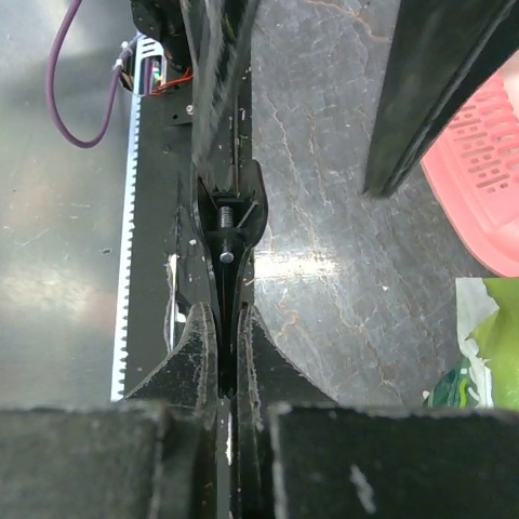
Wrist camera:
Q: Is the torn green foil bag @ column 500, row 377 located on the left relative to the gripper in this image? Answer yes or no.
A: No.
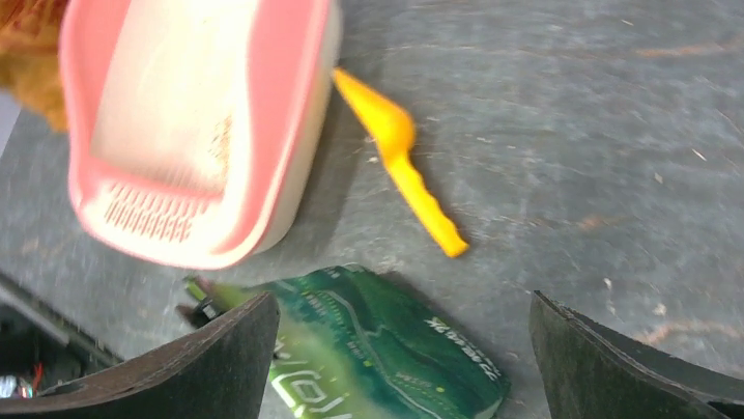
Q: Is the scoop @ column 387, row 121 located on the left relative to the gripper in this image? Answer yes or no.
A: Yes.
